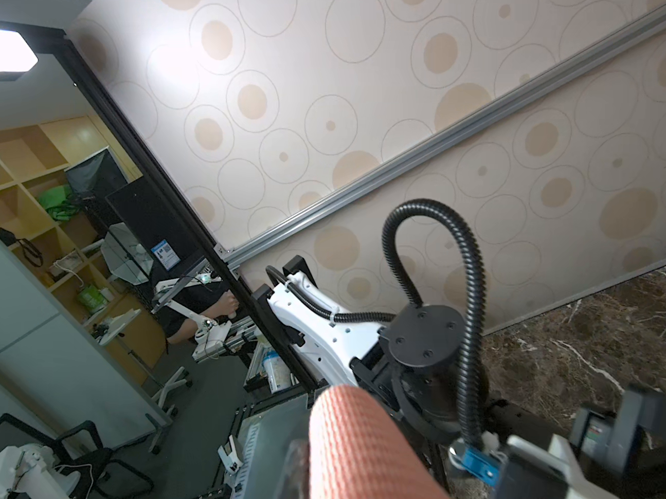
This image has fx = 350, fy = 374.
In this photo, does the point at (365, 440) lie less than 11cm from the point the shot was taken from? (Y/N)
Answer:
Y
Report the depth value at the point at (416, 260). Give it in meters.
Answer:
0.794m
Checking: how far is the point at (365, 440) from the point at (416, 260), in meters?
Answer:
0.737m
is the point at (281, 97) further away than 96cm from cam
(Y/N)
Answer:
N
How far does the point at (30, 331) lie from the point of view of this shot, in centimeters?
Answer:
229.7cm
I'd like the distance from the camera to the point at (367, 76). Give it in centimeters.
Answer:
64.2cm
